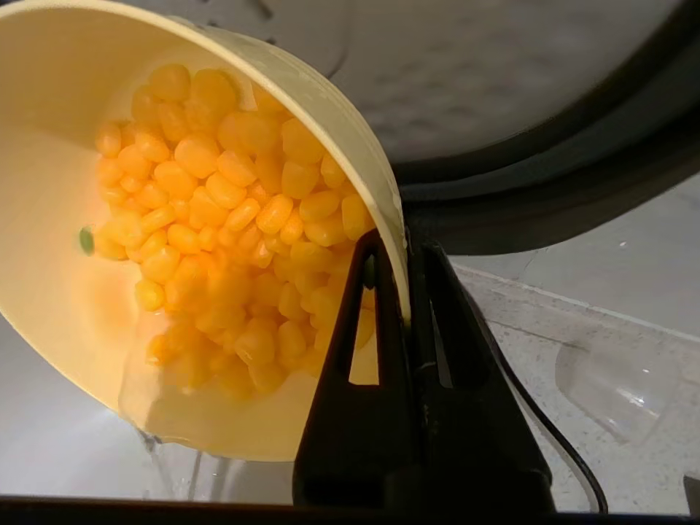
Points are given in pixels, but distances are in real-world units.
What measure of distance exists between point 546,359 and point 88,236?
1.257 ft

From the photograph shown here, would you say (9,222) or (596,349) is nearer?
(9,222)

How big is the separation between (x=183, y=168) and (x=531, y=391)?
36.1 cm

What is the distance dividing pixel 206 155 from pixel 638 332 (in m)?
0.391

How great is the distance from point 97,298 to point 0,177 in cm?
5.2

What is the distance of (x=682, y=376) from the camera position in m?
0.419

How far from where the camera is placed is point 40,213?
0.508 feet

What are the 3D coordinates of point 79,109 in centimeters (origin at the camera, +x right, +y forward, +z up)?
(-8.1, 14.1, 4.6)

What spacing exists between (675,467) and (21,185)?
484 millimetres

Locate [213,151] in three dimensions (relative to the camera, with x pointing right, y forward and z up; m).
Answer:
(-0.041, 0.143, 0.034)

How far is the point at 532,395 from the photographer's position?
40.2cm

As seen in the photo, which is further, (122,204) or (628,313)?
(628,313)

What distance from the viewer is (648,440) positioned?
1.299ft

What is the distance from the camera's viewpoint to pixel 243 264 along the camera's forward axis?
0.154 metres

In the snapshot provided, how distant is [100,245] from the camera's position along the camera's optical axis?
171 millimetres

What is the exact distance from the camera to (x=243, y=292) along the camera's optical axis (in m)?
0.154

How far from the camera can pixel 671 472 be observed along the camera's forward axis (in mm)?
383

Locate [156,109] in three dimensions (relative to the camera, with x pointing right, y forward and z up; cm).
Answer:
(-5.8, 14.2, 4.6)

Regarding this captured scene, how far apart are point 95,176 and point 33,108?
0.033m

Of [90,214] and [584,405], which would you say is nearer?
[90,214]

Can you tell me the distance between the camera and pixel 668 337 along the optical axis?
391 millimetres
